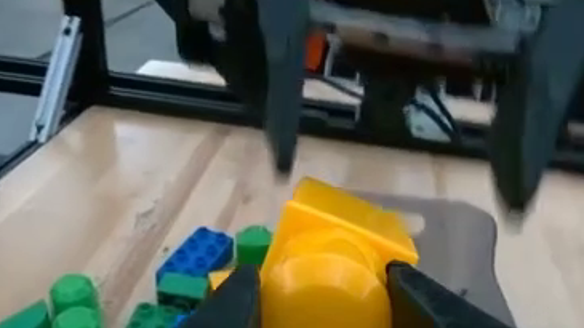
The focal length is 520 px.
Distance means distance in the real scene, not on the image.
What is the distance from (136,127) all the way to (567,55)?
1.680 feet

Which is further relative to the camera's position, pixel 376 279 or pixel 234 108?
pixel 234 108

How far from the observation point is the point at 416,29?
20.0cm

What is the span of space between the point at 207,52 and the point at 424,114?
45.5 cm

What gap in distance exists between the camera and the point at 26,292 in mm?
359

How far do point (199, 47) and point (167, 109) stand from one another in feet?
1.408

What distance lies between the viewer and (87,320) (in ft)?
0.968

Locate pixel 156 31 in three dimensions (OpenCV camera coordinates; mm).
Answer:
(-903, -874, 3431)

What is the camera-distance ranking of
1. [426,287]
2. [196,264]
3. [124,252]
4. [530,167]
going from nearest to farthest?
[426,287] < [530,167] < [196,264] < [124,252]

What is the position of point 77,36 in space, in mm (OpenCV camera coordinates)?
(-245, -145, 586)

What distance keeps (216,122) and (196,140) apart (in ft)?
0.164

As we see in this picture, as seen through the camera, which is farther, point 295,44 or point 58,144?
point 58,144

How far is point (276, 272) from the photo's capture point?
99mm

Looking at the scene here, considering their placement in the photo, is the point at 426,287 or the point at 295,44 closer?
the point at 426,287

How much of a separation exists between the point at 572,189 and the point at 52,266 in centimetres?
51.8

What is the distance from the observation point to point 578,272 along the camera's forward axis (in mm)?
438

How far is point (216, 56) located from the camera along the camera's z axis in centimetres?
21.3

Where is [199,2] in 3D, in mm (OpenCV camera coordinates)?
(-37, -63, 204)

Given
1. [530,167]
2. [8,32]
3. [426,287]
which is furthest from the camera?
[8,32]

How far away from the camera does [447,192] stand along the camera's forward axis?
53.5cm

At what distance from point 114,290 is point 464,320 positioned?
0.340 m

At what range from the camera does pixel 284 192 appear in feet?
1.665

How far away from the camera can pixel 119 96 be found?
25.07 inches
